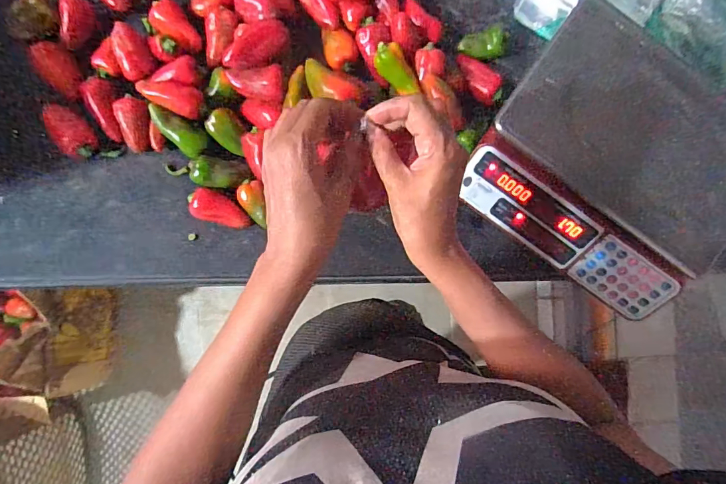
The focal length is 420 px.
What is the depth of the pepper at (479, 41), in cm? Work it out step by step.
Opposite edges: (458, 51), (507, 34)
True size ≈ 7.6 cm
Size in pixels = √((507 − 458)² + (51 − 34)²) = 52 px
Depth = focal length × true size ÷ size in pixels = 420 × 7.6 ÷ 52 = 61.4 cm
